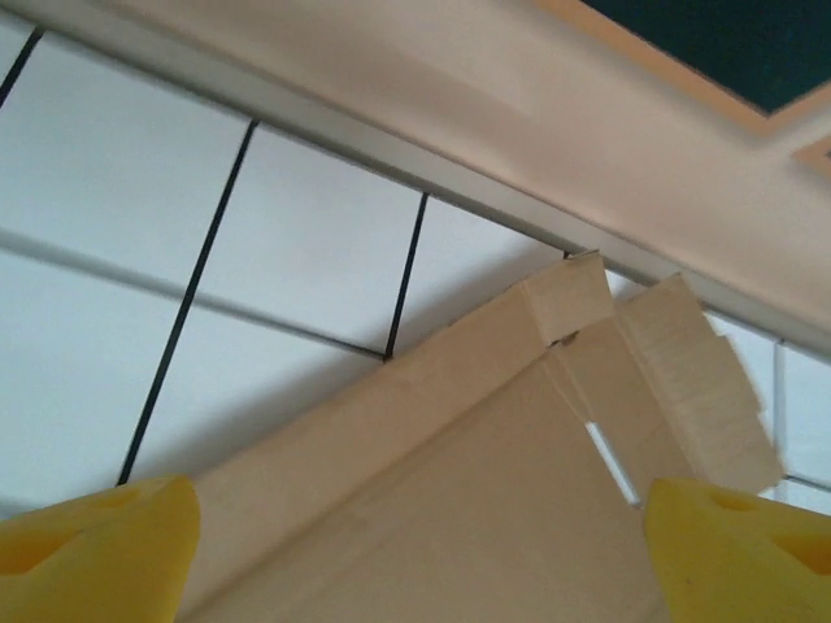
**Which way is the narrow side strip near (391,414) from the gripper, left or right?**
left

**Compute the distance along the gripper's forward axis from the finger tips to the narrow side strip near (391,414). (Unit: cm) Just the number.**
14.1

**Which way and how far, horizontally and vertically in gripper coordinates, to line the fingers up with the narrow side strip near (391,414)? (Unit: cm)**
left: 1.3, down: 8.8

